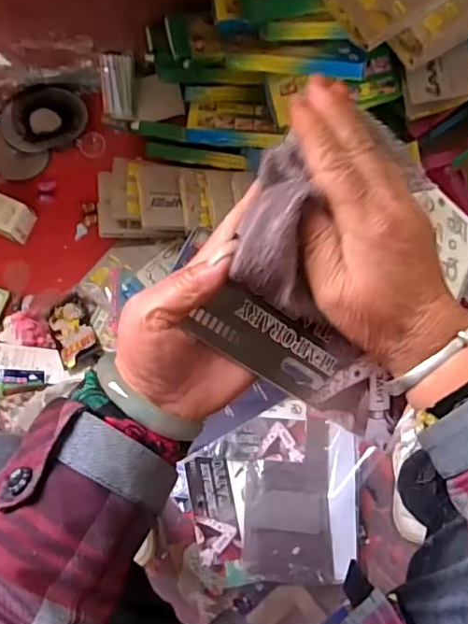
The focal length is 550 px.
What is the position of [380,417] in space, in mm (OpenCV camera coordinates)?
(93, 68, 347)

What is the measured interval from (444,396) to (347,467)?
0.50 metres

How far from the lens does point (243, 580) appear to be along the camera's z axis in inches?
28.09

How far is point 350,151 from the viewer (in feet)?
0.98

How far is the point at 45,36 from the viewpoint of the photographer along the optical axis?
0.84 meters

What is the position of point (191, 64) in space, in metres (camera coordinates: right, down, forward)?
(-0.060, -0.342, 0.821)

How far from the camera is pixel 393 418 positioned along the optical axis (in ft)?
1.15

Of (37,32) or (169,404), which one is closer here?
(169,404)

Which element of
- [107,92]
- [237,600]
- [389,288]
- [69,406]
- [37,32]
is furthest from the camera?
[107,92]

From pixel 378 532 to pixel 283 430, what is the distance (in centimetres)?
20.1

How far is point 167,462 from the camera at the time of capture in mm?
319

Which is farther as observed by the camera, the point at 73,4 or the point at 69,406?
the point at 73,4

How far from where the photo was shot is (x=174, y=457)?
0.32 m

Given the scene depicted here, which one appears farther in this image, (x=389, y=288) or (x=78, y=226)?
(x=78, y=226)

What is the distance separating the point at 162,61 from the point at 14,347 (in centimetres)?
46.5

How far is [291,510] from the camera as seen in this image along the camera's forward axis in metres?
0.73

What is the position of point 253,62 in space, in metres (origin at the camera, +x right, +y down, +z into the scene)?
(0.024, -0.315, 0.752)

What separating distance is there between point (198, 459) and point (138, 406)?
47.3 cm

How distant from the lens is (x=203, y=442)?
763 millimetres

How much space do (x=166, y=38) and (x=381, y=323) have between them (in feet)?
2.24

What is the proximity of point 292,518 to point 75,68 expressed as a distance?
75.8 cm

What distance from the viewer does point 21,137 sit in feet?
2.94

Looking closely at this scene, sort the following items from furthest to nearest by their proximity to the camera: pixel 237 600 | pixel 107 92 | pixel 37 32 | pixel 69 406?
pixel 107 92 → pixel 37 32 → pixel 237 600 → pixel 69 406
